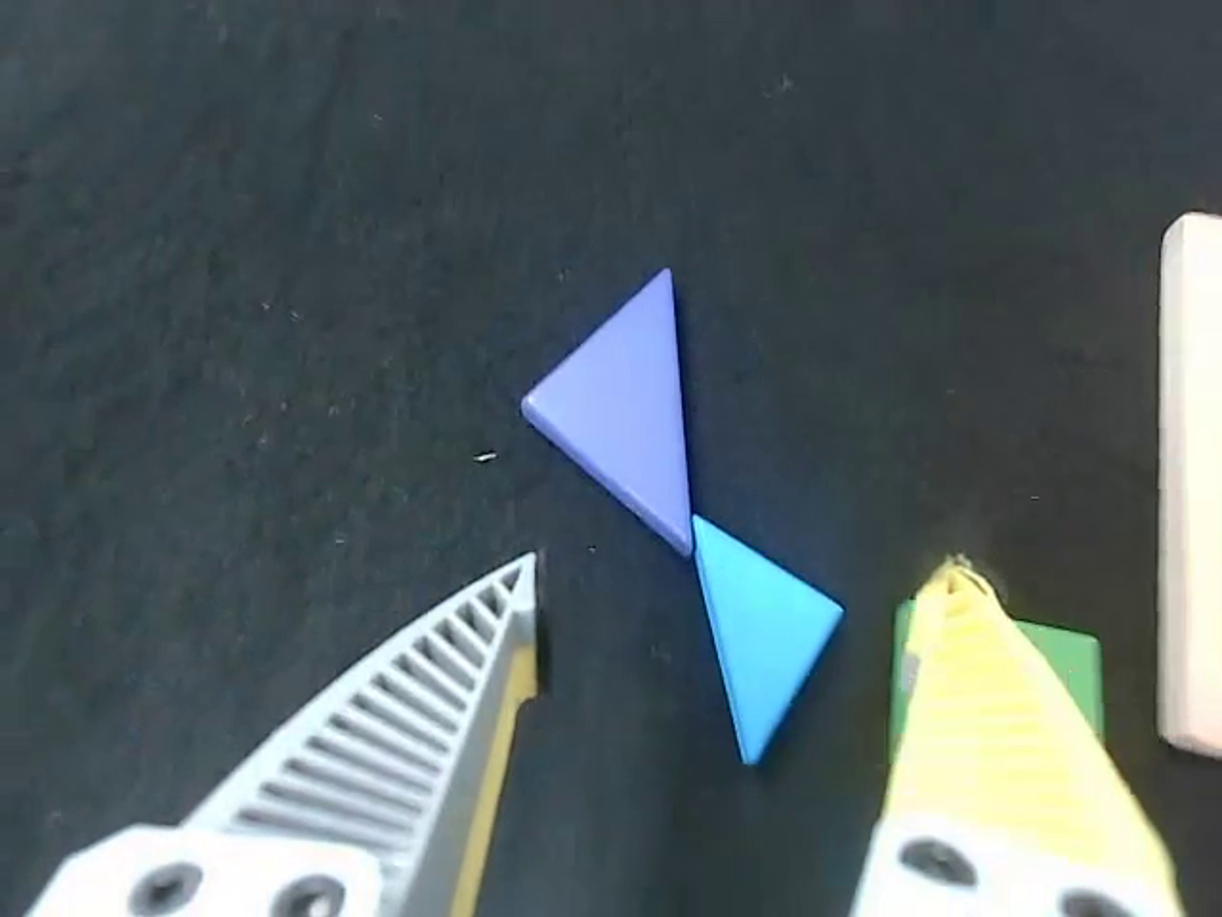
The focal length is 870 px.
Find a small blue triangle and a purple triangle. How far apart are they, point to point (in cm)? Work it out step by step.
Small blue triangle: at (764, 629), depth ≈ 17.1 cm
Purple triangle: at (623, 405), depth ≈ 19.0 cm
Offset in the image plane ≈ 5.2 cm
Depth offset = 19.0 - 17.1 = 1.9 cm
Distance = √(offset in the image plane² + depth offset²) = √(5.2² + 1.9²) = 5.5 cm
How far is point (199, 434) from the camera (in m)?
0.197
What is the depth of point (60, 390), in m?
0.203
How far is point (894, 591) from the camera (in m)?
0.181
